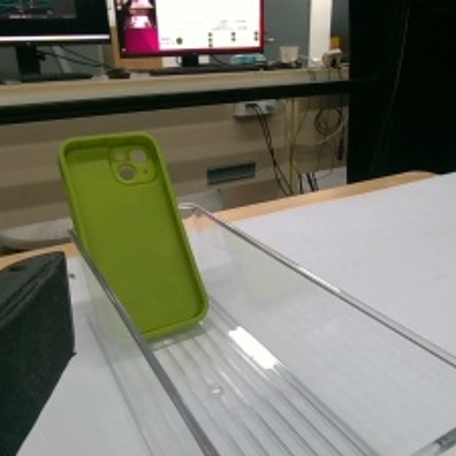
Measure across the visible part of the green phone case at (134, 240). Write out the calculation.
Physical size ≈ 15.3 cm
Edge pixels: (101, 136), (164, 333)
Size in pixels = √((164 − 101)² + (333 − 136)²) = 207 px
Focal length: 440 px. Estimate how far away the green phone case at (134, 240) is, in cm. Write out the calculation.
Depth = focal length × physical size / size in pixels = 440 × 15.3 / 207 = 32.5 cm
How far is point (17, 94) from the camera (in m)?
1.26
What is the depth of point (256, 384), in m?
0.26
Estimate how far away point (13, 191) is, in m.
1.36
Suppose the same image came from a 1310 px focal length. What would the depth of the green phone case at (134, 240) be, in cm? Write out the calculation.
Depth = focal length × physical size / size in pixels = 1310 × 15.3 / 207 = 96.8 cm
